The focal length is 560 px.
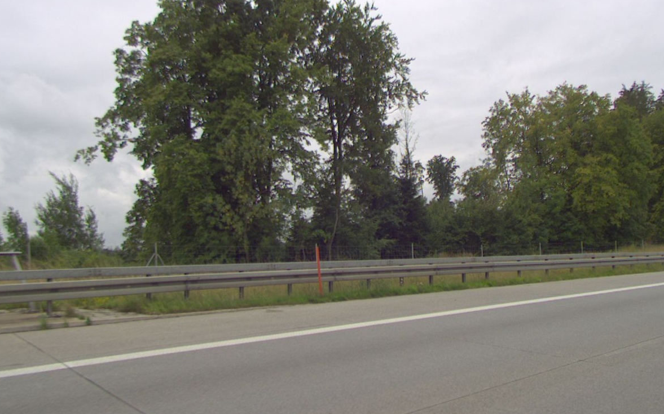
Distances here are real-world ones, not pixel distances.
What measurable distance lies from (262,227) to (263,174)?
3.31m

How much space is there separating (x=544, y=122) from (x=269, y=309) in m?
52.0

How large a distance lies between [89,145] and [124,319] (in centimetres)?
2894

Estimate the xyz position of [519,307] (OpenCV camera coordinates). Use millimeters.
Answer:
(3930, 2036, 11590)

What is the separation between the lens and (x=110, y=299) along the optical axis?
40.8 ft

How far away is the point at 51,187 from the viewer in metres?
52.7

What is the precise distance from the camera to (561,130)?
61.3 metres

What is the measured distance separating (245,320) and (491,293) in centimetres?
749

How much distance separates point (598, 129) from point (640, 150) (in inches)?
211

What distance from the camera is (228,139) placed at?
31.2 m

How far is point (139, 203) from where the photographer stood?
38327mm

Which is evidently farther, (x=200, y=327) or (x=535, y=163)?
(x=535, y=163)

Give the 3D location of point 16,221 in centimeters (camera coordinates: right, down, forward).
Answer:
(-1980, 91, 3527)

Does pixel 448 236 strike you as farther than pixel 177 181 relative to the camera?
Yes

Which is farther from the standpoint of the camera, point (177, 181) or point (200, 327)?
point (177, 181)

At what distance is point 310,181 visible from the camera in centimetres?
3570

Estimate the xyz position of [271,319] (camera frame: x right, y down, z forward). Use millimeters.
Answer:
(-1080, 1924, 9830)

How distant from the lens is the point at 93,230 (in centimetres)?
5041

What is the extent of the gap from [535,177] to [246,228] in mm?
35189

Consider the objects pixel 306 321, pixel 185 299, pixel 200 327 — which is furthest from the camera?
pixel 185 299

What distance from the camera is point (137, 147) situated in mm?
36590

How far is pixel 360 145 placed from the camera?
43.4 m

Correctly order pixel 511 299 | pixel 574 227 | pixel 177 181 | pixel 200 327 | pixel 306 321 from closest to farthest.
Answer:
pixel 200 327 < pixel 306 321 < pixel 511 299 < pixel 177 181 < pixel 574 227
